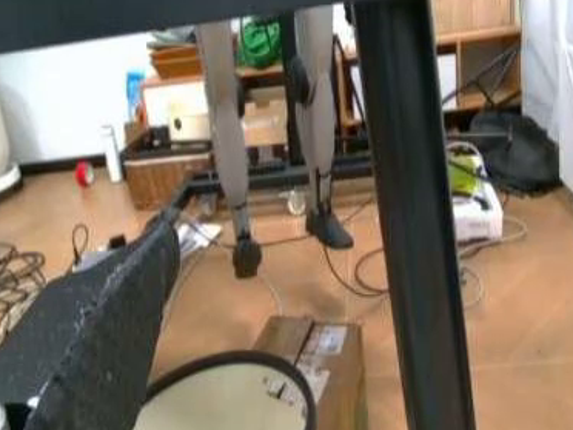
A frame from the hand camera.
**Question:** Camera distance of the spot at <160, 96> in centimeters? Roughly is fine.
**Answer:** 246

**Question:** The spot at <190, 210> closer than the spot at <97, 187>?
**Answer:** Yes

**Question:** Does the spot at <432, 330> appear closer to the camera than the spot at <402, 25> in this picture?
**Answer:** No

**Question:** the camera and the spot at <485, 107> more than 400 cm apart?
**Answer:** No

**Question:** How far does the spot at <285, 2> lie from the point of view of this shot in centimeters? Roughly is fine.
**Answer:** 21

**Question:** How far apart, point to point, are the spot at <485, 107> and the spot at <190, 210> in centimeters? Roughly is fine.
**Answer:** 138

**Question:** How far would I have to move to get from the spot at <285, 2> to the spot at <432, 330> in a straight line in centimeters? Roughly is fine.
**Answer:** 18

